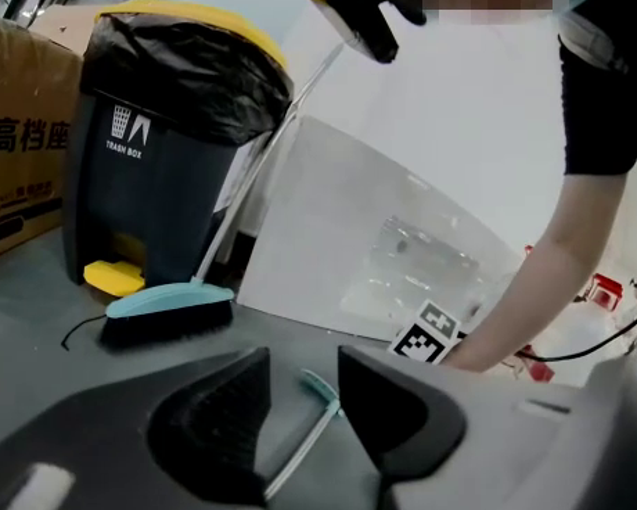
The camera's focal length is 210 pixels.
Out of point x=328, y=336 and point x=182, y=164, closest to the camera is point x=182, y=164.
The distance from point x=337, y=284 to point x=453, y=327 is 13 inches.
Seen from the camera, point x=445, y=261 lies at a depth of 24 inches.
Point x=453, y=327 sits 10 inches from the camera.
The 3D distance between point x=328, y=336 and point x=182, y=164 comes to 22 inches.
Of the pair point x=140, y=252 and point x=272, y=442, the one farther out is point x=140, y=252.
